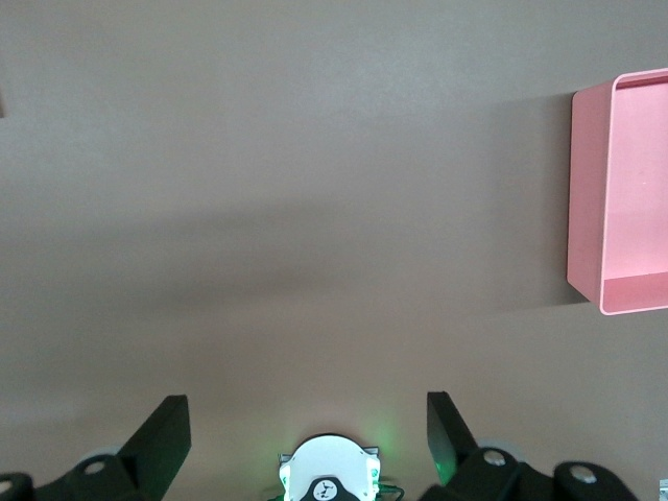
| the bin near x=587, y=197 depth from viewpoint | 57.5 centimetres |
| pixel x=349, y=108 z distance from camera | 58.5 centimetres |
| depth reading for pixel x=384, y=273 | 65.6 centimetres |
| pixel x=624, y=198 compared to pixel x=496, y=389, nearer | pixel x=624, y=198 |
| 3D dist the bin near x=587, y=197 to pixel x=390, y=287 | 31.6 centimetres |
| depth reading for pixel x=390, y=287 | 66.3 centimetres |
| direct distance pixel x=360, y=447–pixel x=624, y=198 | 61.6 centimetres |
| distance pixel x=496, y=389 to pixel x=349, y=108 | 54.5 centimetres |
